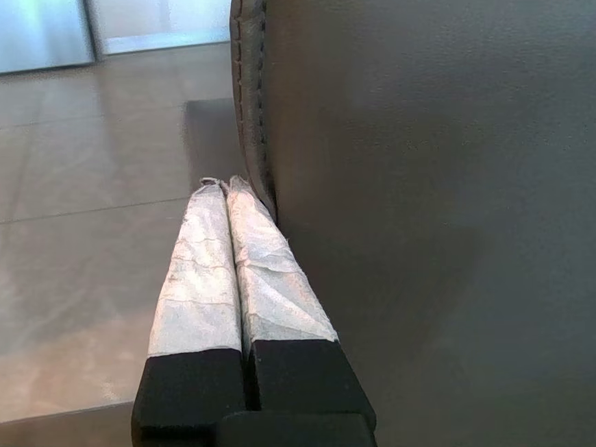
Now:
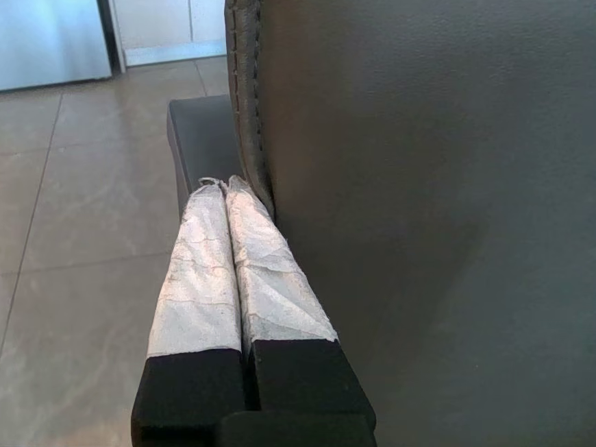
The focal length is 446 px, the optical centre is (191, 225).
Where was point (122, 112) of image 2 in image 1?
[101, 93]
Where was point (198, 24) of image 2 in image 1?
[173, 17]
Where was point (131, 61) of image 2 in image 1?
[109, 49]
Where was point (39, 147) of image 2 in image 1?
[25, 123]
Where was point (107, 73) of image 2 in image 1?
[87, 59]
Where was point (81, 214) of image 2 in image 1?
[64, 176]
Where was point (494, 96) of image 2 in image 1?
moved
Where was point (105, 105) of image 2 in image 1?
[86, 87]
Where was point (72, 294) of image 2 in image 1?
[57, 237]
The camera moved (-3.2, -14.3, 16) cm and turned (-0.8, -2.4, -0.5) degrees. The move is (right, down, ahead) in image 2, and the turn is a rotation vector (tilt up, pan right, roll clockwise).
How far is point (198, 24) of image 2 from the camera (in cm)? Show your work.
In image 1: (173, 17)
Lens distortion: small
With the camera's turn undone = (173, 17) rotated by (0.8, 2.4, 0.5) degrees = (193, 9)
Disparity in y = 9 - 24 = -15 px
Pixels from centre = 9 - 225 = -216 px
Depth = (focal length * move down - pixels from centre * move ahead) / disparity = (446 * (-14.3) - (-216) * 16) / (-15) = (-6377.8 - (-3456)) / (-15) = -2921.8 / (-15) = 194.8 cm
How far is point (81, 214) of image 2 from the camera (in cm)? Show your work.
In image 1: (64, 176)
Lens distortion: small
With the camera's turn undone = (64, 176) rotated by (0.8, 2.4, 0.5) degrees = (84, 169)
Disparity in y = 169 - 214 = -45 px
Pixels from centre = 169 - 225 = -56 px
Depth = (focal length * move down - pixels from centre * move ahead) / disparity = (446 * (-14.3) - (-56) * 16) / (-45) = (-6377.8 - (-896)) / (-45) = -5481.8 / (-45) = 121.8 cm
